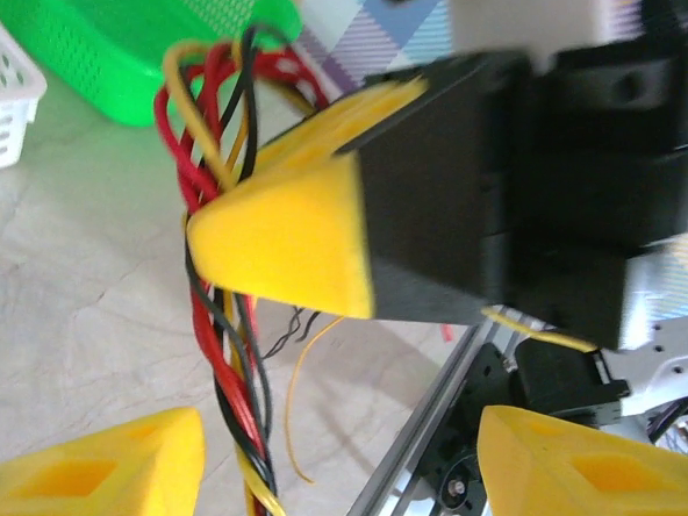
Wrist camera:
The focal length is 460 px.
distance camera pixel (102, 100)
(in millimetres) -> Its depth is about 374 millimetres.
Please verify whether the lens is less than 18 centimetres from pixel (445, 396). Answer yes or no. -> No.
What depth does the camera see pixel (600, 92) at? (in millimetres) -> Somewhere near 97 millimetres.
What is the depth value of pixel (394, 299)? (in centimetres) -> Its depth is about 9.7 centimetres.
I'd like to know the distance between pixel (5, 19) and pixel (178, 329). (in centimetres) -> Roughly 28.4 centimetres.
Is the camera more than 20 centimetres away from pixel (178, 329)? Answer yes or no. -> Yes.
